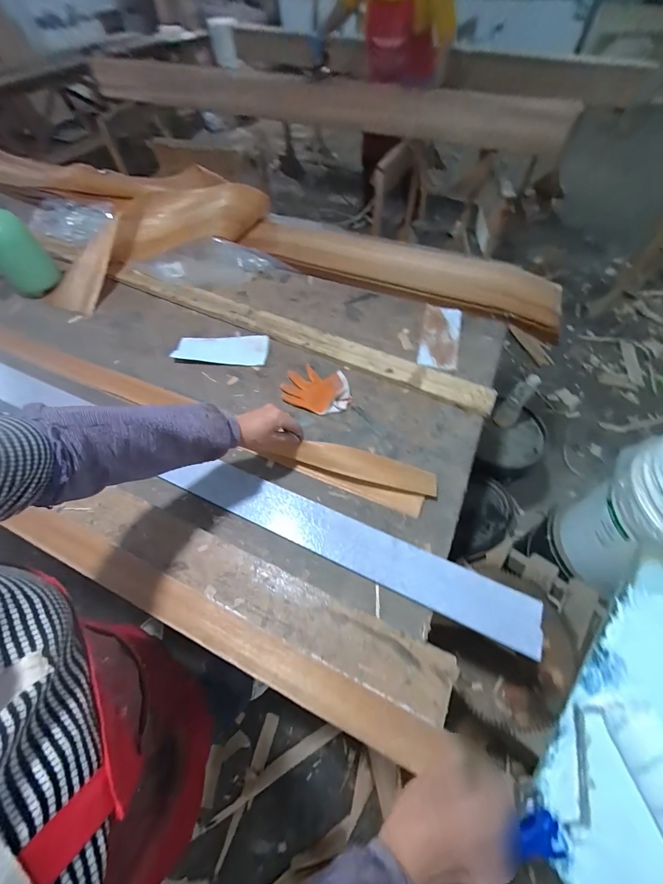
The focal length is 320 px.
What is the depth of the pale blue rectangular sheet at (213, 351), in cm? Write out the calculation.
Opposite edges: (171, 352), (268, 352)
Physical size ≈ 24.4 cm
Size in pixels = 268 - 171 = 97 px
Depth = focal length * physical size / size in pixels = 320 * 24.4 / 97 = 80.5 cm
